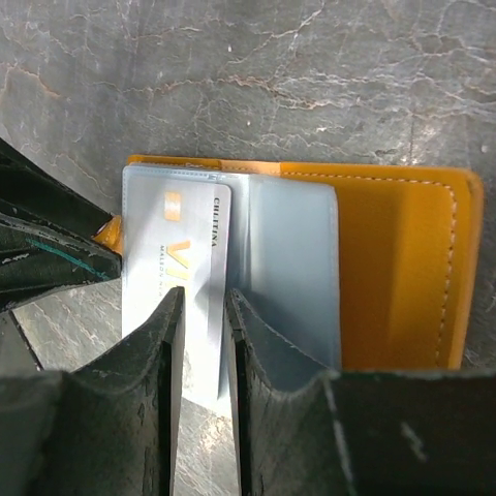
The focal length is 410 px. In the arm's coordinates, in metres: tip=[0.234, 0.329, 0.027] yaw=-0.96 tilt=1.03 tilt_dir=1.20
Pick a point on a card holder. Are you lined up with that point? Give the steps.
Card holder: pixel (409, 219)
Where the gripper would land if lowered vertically: (211, 295)
Offset right in the picture: about 0.066 m
Offset up in the picture: about 0.028 m
Picture right, in the arm's axes = (cos(yaw), sin(yaw)) = (cos(-0.96), sin(-0.96)) = (0.574, -0.819)
Picture up, in the arm's axes = (-sin(yaw), cos(yaw)) = (0.819, 0.574)
Move = offset right * picture right + offset up * picture up = 0.066 * (0.574, -0.819) + 0.028 * (0.819, 0.574) = (0.061, -0.038) m
Target = tip + move = (0.234, 0.329) + (0.061, -0.038) = (0.295, 0.291) m
Length of the move = sqrt(0.061^2 + (-0.038)^2) = 0.072 m
Lined up (within 0.02 m)? 0.072 >= 0.02, so no
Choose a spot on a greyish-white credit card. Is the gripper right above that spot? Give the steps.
Greyish-white credit card: pixel (175, 217)
Where the gripper would land if lowered vertically: (211, 295)
Offset right in the picture: about -0.017 m
Offset up in the picture: about 0.029 m
Picture right, in the arm's axes = (cos(yaw), sin(yaw)) = (cos(-0.96), sin(-0.96)) = (0.574, -0.819)
Picture up, in the arm's axes = (-sin(yaw), cos(yaw)) = (0.819, 0.574)
Move = offset right * picture right + offset up * picture up = -0.017 * (0.574, -0.819) + 0.029 * (0.819, 0.574) = (0.014, 0.031) m
Target = tip + move = (0.234, 0.329) + (0.014, 0.031) = (0.248, 0.360) m
Length of the move = sqrt(0.014^2 + 0.031^2) = 0.034 m
Lined up (within 0.02 m)? 0.034 >= 0.02, so no
